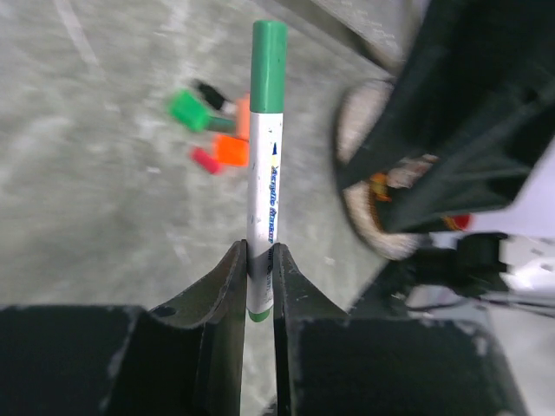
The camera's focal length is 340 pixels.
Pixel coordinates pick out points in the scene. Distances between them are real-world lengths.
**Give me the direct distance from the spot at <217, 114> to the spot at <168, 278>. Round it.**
16 cm

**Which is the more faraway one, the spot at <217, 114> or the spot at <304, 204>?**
the spot at <304, 204>

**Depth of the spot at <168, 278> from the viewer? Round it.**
28 cm

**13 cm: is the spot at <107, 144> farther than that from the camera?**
yes

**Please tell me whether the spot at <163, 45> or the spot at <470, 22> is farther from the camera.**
the spot at <163, 45>

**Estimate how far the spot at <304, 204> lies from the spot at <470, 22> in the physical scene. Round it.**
26 cm

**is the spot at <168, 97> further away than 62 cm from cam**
no

